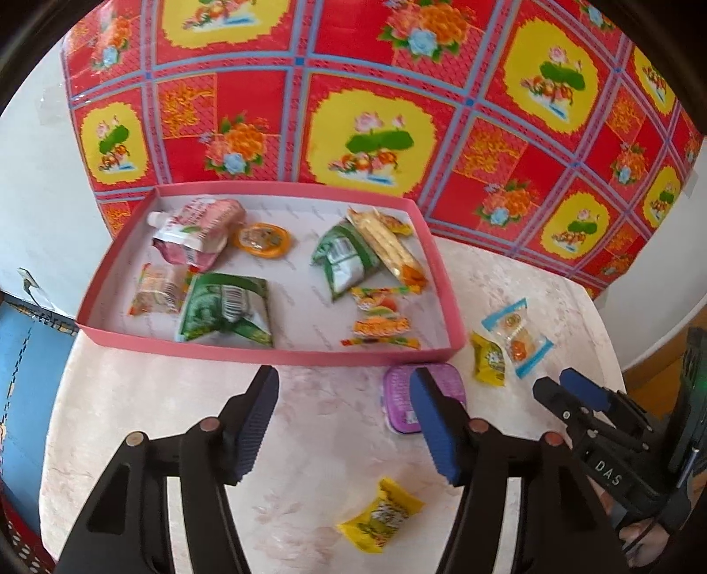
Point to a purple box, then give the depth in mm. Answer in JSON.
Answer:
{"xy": [400, 400], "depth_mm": 156}

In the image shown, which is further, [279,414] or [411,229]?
[411,229]

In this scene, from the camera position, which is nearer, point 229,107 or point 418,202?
point 229,107

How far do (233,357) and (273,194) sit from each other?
0.559 feet

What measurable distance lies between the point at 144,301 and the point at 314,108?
20.9cm

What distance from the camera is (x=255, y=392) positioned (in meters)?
0.092

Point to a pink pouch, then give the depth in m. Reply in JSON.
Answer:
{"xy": [199, 230], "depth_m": 0.186}

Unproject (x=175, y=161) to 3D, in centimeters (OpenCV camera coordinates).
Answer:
(-17.7, -14.8, 21.9)

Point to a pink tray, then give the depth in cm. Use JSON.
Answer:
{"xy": [283, 356], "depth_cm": 15.6}

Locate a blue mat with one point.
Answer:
[22,353]

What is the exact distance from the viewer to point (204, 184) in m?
0.229

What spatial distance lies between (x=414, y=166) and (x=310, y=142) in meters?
0.101

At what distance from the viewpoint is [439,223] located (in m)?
0.285

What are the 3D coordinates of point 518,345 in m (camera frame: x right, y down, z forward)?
(0.158, 0.040, 0.204)

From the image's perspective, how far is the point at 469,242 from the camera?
30.3 cm

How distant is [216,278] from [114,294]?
0.387 ft

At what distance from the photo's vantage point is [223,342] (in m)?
0.166

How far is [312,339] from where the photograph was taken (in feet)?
0.616

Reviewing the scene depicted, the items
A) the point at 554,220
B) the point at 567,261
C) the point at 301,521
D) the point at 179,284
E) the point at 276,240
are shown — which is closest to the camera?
the point at 301,521

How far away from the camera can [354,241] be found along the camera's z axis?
205 millimetres

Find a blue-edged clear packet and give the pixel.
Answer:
[515,336]

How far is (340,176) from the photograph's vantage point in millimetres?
246
